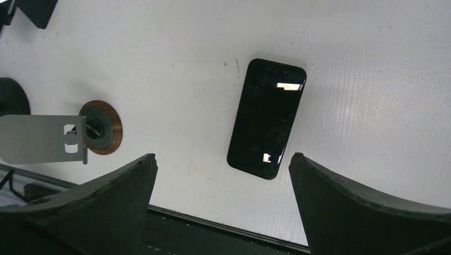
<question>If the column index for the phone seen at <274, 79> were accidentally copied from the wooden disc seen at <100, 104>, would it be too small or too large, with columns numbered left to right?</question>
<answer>Too small.</answer>
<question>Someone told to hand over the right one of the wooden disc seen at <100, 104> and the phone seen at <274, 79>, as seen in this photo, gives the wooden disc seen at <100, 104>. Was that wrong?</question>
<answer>Yes.</answer>
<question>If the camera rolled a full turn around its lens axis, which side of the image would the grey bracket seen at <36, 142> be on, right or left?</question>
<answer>Left.</answer>
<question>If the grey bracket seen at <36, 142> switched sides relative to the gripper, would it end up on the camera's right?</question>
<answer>Yes.</answer>
